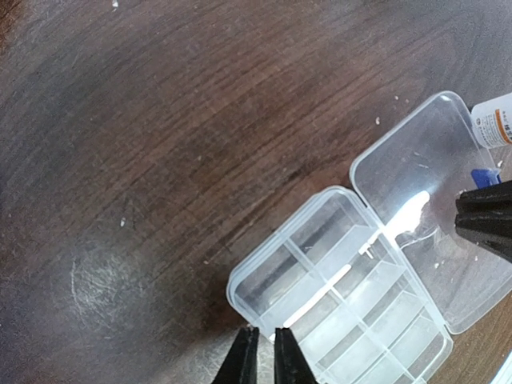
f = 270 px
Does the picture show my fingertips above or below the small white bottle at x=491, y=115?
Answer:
In the picture, the fingertips are below the small white bottle at x=491, y=115.
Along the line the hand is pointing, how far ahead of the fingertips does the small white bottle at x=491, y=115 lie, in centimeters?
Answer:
The small white bottle at x=491, y=115: 7.4 cm.
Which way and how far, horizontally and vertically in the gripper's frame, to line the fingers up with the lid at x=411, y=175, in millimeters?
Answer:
You'd move 78 mm to the right and 45 mm up.
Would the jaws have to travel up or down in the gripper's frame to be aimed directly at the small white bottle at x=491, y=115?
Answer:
Move the gripper up.
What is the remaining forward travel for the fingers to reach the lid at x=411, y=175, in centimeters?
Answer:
Looks like 6.2 cm.
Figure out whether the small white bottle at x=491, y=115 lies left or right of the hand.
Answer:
Should be right.
